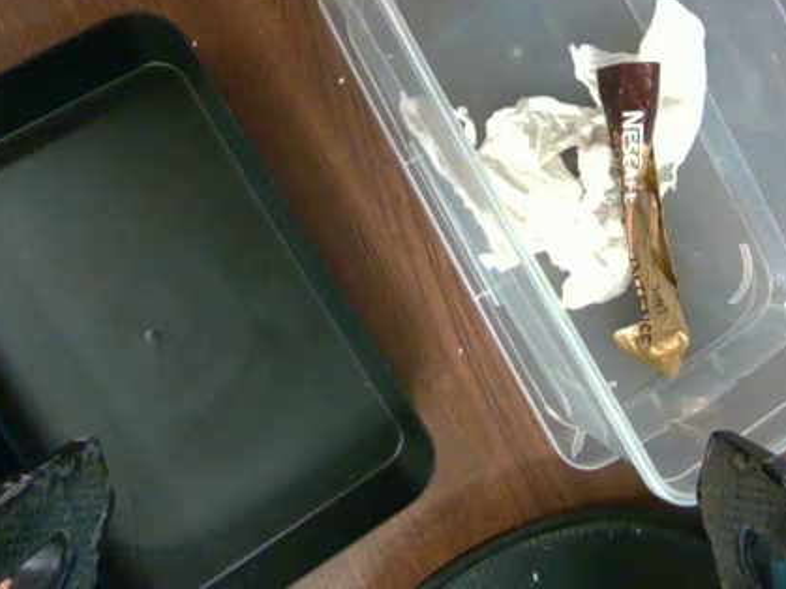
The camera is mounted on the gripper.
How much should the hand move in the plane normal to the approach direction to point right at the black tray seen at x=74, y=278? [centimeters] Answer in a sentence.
The alignment correction needed for the black tray seen at x=74, y=278 in gripper coordinates is 17.2 cm left and 7.5 cm down.
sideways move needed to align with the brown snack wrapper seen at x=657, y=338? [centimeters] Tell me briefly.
Something like 13.7 cm right.
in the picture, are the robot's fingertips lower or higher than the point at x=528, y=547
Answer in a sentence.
In the picture, the robot's fingertips appear higher than the point at x=528, y=547.
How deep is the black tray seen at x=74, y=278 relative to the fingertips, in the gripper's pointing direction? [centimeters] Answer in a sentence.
I'd say 20.1 cm.
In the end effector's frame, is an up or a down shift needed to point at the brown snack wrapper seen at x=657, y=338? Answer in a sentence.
For pointing at the brown snack wrapper seen at x=657, y=338, the required vertical shift in the gripper's own frame is down.
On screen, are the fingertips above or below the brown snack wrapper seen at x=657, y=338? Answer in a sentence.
The fingertips appear below the brown snack wrapper seen at x=657, y=338 in the image.
